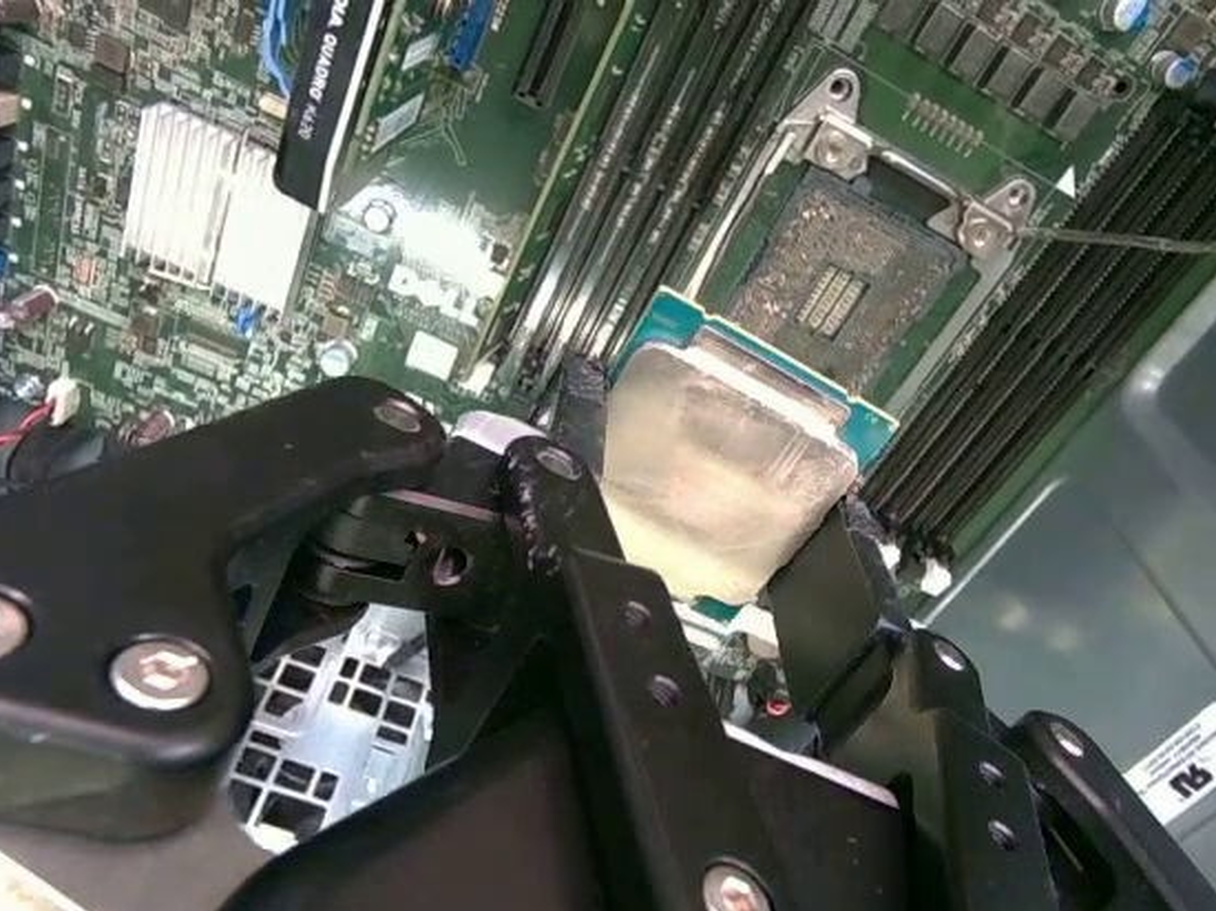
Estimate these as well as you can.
Q1. width of the silver heatsink? Answer in centimeters. No need to be exact.
A1. The width across the silver heatsink works out to 4 centimetres.

